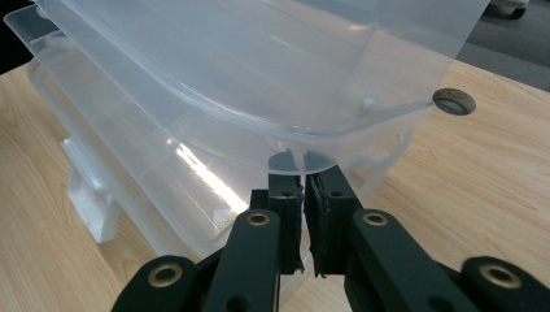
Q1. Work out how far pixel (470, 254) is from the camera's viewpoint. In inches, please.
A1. 9.4in.

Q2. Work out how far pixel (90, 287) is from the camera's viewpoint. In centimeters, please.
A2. 23.9cm.

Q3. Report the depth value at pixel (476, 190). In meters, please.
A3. 0.274m.

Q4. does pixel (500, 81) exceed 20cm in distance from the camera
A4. Yes.

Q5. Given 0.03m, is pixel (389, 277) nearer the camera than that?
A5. No.

